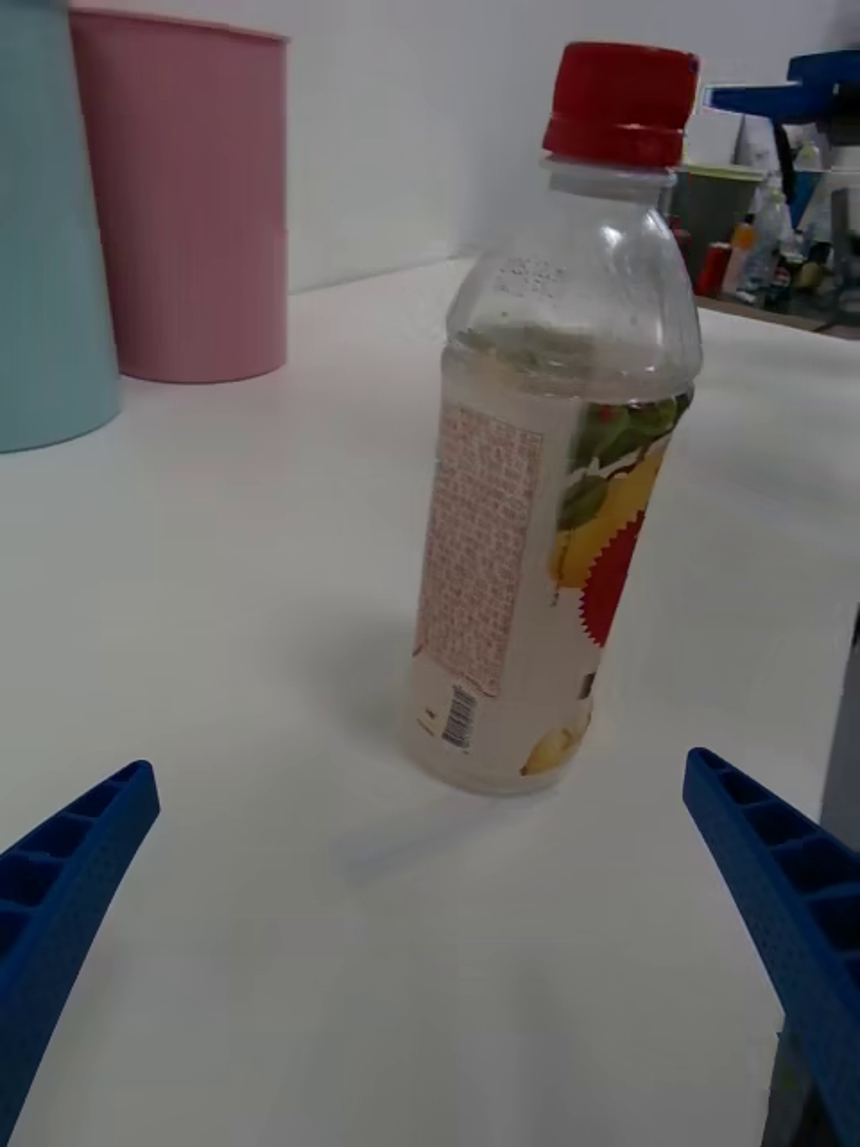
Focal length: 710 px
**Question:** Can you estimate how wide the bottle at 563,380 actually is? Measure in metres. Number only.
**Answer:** 0.06

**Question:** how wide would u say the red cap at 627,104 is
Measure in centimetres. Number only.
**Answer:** 3

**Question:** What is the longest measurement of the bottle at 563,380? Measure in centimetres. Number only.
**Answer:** 21

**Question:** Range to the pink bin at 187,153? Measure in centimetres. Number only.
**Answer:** 45

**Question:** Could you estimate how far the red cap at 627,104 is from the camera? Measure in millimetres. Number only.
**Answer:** 146

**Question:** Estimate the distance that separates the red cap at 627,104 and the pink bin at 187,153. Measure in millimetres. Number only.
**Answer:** 401

